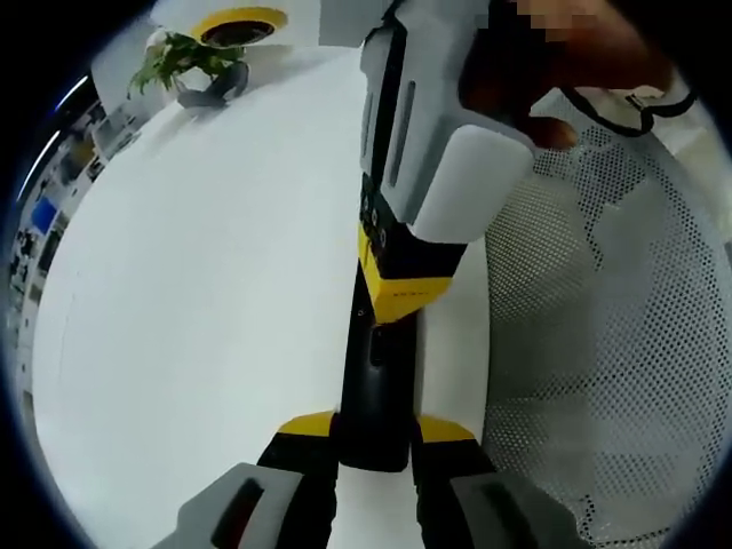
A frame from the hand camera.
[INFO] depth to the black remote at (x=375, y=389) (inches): 4.8
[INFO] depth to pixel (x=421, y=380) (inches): 5.4
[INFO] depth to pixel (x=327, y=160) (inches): 8.2
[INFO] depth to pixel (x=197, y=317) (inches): 5.7
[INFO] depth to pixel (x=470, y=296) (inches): 6.2
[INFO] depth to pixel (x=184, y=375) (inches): 5.0
